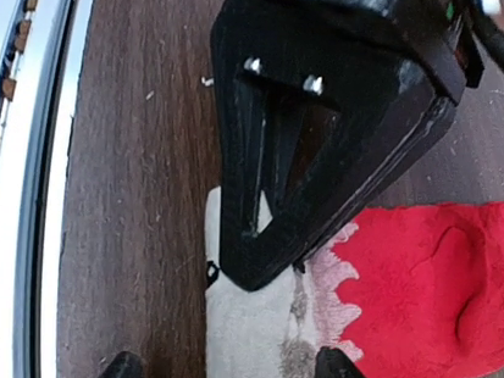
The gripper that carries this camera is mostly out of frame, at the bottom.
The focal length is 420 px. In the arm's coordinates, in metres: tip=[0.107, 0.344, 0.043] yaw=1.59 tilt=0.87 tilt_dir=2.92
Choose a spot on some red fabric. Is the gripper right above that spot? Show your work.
Red fabric: pixel (464, 289)
Where the gripper would land: (208, 365)
Error right in the image ≈ 0.112 m
Error up in the image ≈ 0.019 m
Image right, in the arm's axes = (cos(yaw), sin(yaw)) = (cos(1.59), sin(1.59)) = (-0.019, 1.000)
Image up, in the arm's axes = (-sin(yaw), cos(yaw)) = (-1.000, -0.019)
Move = error right × image right + error up × image up = 0.112 × (-0.019, 1.000) + 0.019 × (-1.000, -0.019) = (-0.021, 0.112) m
Goal = tip + move = (0.107, 0.344) + (-0.021, 0.112) = (0.086, 0.456) m
Length of the move = √((-0.021)² + 0.112²) = 0.114 m
Lined up (within 0.02 m)? 0.114 ≥ 0.02, so no
